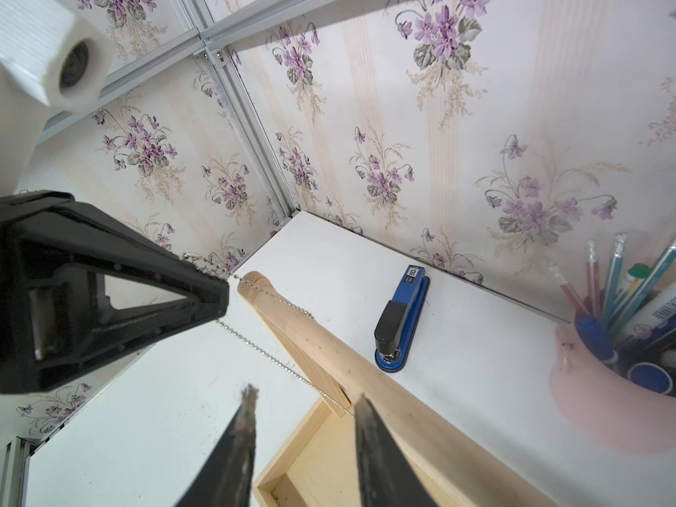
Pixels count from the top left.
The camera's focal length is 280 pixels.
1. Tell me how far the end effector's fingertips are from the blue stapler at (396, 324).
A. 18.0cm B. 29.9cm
B. 29.9cm
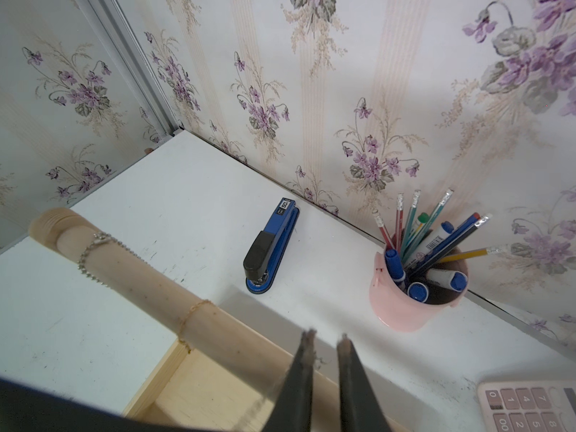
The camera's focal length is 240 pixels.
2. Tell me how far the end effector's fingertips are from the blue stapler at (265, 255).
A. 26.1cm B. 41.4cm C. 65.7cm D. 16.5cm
A. 26.1cm
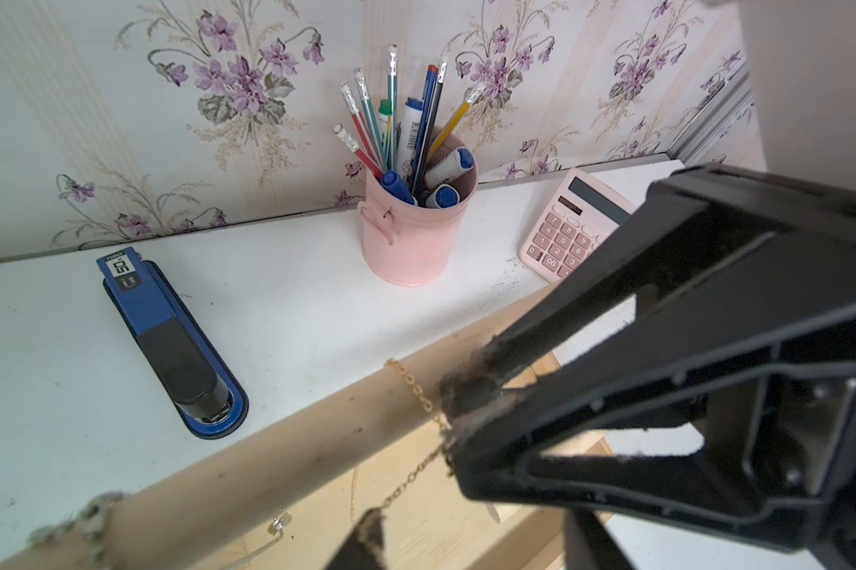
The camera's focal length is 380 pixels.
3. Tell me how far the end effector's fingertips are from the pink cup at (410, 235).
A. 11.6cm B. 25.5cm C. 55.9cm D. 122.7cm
B. 25.5cm
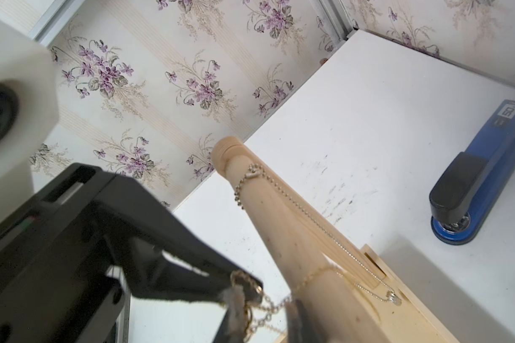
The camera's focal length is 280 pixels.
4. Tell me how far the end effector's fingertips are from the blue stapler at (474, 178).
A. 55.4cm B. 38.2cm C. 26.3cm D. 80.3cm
C. 26.3cm
